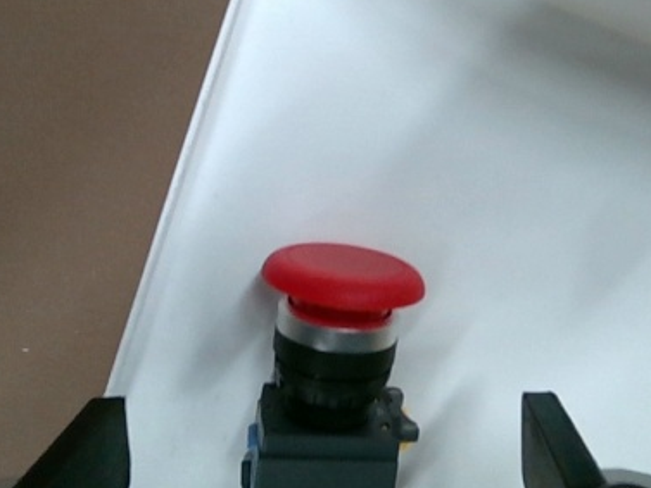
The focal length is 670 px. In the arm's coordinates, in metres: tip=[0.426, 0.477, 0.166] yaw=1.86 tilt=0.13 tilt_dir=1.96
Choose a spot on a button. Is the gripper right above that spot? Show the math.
Button: pixel (328, 404)
Going straight down, the gripper lands at: (324, 406)
Error right in the image ~ 0.000 m
Error up in the image ~ 0.008 m
Image right, in the arm's axes = (cos(yaw), sin(yaw)) = (cos(1.86), sin(1.86)) = (-0.285, 0.958)
Image up, in the arm's axes = (-sin(yaw), cos(yaw)) = (-0.958, -0.285)
Move = error right * image right + error up * image up = 0.000 * (-0.285, 0.958) + 0.008 * (-0.958, -0.285) = (-0.008, -0.002) m
New position = tip + move = (0.426, 0.477) + (-0.008, -0.002) = (0.418, 0.475) m
Length of the move = sqrt((-0.008)**2 + (-0.002)**2) = 0.008 m
Lined up (within 0.02 m)? 0.008 < 0.02, so yes
